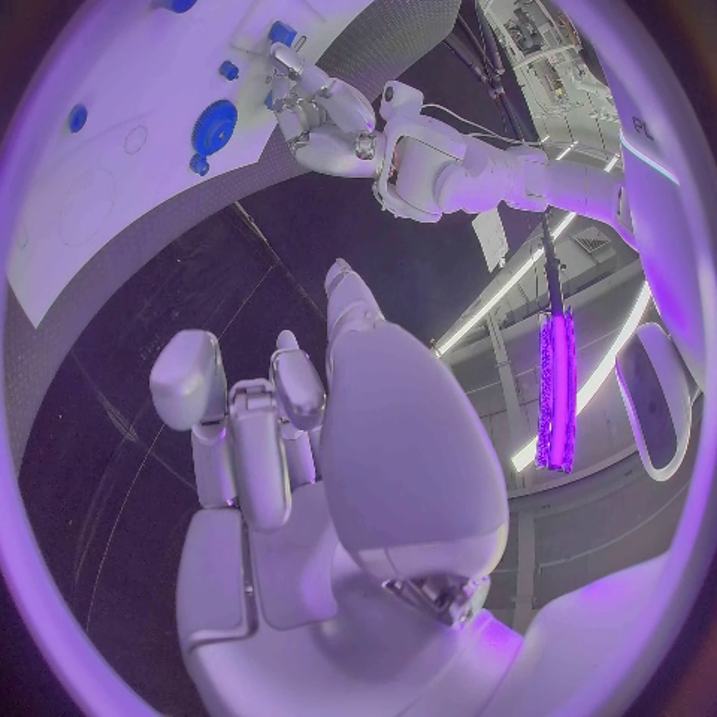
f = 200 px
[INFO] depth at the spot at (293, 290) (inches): 39.9
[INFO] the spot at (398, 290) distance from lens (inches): 45.1
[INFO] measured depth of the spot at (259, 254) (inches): 34.7
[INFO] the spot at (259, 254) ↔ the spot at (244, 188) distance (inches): 23.5
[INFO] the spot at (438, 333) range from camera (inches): 51.5
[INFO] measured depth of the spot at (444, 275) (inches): 43.9
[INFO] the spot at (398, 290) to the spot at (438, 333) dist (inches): 15.9
